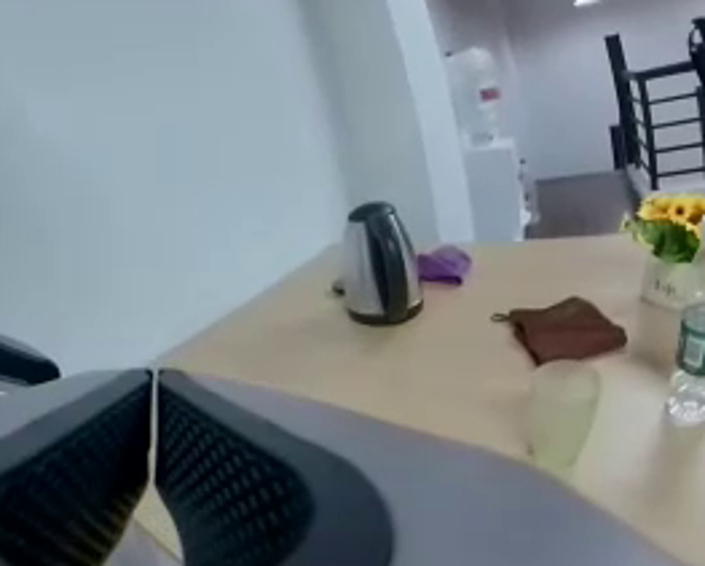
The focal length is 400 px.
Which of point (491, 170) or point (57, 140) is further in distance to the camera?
point (491, 170)

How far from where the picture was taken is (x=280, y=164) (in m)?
1.132

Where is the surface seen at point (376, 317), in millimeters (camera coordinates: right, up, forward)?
(46, -66, 833)

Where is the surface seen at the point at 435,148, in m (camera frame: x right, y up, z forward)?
(0.324, 0.472, 1.536)

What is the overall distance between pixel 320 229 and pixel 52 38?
0.959 metres

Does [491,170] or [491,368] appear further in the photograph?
[491,170]

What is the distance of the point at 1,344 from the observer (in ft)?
0.705

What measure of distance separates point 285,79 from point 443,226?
0.790 metres

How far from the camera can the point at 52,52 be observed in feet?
1.687

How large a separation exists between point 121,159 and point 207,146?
24.7cm

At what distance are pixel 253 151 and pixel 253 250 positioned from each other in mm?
266

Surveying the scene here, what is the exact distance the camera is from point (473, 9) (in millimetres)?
4076

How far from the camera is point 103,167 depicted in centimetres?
64.8

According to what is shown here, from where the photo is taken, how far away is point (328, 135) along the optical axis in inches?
53.36

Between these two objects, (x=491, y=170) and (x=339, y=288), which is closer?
(x=339, y=288)

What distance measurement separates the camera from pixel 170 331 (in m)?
0.835

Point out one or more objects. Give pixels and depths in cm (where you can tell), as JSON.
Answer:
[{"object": "water bottle", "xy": [690, 350]}, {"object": "wooden table", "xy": [424, 358], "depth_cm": 72.6}, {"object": "kettle", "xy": [379, 264], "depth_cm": 79.1}, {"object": "clear cup", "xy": [564, 417]}]

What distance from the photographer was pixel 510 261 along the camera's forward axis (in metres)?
1.004
